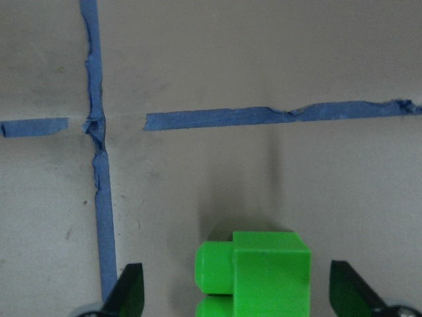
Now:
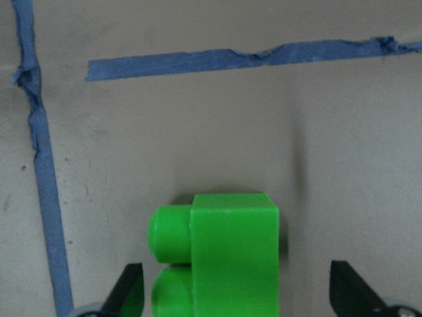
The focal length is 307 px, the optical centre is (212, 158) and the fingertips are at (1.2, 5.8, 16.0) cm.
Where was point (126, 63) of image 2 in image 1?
[179, 117]
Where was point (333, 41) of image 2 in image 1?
[358, 102]
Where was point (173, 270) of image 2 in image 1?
[215, 299]
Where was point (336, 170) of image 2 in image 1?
[359, 214]
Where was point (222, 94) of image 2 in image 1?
[260, 145]
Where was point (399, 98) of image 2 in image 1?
[416, 153]
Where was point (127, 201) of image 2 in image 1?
[173, 235]
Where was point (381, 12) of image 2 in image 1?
[400, 78]
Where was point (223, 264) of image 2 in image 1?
[262, 298]
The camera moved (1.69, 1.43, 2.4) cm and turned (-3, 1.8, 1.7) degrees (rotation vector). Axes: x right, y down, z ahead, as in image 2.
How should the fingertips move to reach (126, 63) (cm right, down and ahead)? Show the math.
Match in image 1: (179, 117)
Lens distortion: small
With the camera's turn undone = (179, 117) rotated by (3, -1.8, -1.7) degrees = (167, 101)
Shift in x = 167 - 126 = 41 px
Pixels from centre = 167 - 212 = -45 px
Depth = (focal length × move right - pixels from centre × move ahead) / shift = (307 × 1.69 - (-45) × 2.4) / 41 = (518.83 - (-108)) / 41 = 626.83 / 41 = 15.3 cm
Right of the camera = (x - centre x) × depth / focal length = (126 - 212) × 15.3 / 307 = -4.3 cm
Down from the camera = (y - centre y) × depth / focal length = (63 - 158) × 15.3 / 307 = -4.7 cm
Offset = (right, down, depth) - fingertips = (-4.3, -4.7, 15.3) - (1.2, 5.8, 16.0) = (-5.5, -10.5, -0.7) cm
Would closing now pinch that exact spot? no
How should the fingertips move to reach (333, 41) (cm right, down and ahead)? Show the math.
Match in image 1: (358, 102)
Lens distortion: small
With the camera's turn undone = (358, 102) rotated by (3, -1.8, -1.7) degrees = (346, 82)
Shift in y = 82 - 41 = 41 px
Pixels from centre = 82 - 158 = -76 px
Depth = (focal length × move down - pixels from centre × move ahead) / shift = (307 × 1.43 - (-76) × 2.4) / 41 = (439.01 - (-182.4)) / 41 = 621.41 / 41 = 15.2 cm
Right of the camera = (x - centre x) × depth / focal length = (333 - 212) × 15.2 / 307 = 6.0 cm
Down from the camera = (y - centre y) × depth / focal length = (41 - 158) × 15.2 / 307 = -5.8 cm
Offset = (right, down, depth) - fingertips = (6.0, -5.8, 15.2) - (1.2, 5.8, 16.0) = (4.8, -11.6, -0.8) cm
Would closing now pinch that exact spot? no
